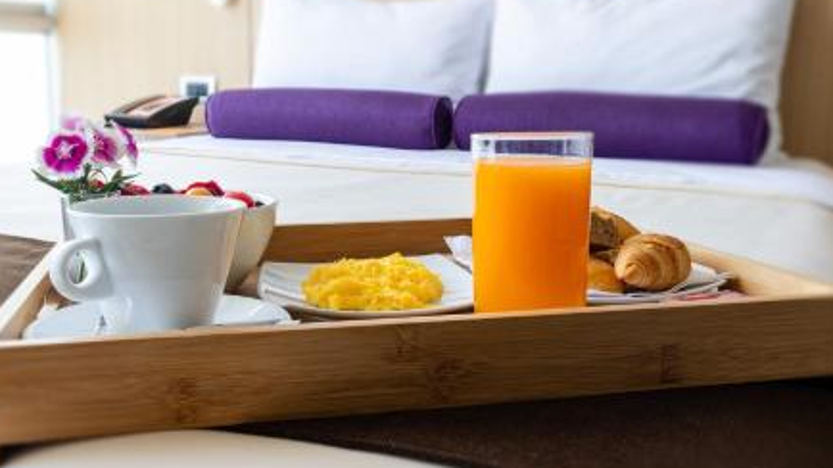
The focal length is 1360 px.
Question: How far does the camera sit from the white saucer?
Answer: 775 mm

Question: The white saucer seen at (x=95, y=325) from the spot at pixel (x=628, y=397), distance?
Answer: 303 mm

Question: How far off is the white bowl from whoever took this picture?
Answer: 917 mm

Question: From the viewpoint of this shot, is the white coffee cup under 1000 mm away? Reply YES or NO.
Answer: YES

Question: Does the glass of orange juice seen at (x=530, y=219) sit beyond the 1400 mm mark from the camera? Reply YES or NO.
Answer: NO

